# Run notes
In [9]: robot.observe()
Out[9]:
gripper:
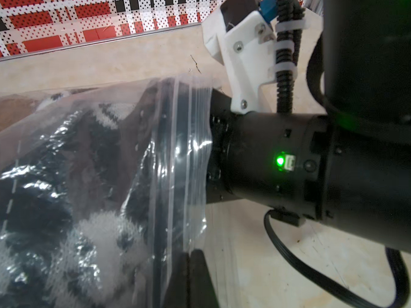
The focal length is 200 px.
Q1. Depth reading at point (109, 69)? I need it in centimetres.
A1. 34.4 centimetres

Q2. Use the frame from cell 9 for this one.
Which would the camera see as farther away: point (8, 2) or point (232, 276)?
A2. point (8, 2)

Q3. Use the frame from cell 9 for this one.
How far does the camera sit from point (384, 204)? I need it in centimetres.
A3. 9.0 centimetres

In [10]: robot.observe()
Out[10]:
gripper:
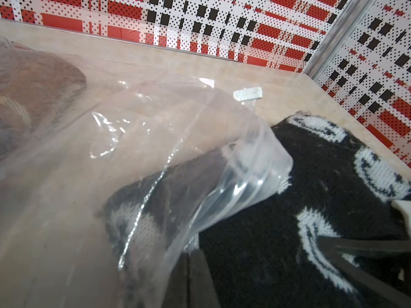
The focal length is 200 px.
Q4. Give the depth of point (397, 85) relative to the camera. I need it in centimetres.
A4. 52.9 centimetres

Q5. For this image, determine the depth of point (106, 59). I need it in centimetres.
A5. 31.9 centimetres

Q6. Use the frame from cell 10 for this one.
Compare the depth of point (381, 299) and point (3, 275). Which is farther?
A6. point (381, 299)

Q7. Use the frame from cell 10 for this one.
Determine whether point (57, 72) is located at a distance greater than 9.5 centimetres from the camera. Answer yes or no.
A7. yes

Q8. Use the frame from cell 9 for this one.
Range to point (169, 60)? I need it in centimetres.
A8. 37.4 centimetres

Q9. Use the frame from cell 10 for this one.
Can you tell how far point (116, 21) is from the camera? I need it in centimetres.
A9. 40.6 centimetres

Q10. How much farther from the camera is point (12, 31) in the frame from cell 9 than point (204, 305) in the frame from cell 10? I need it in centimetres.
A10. 28.7 centimetres

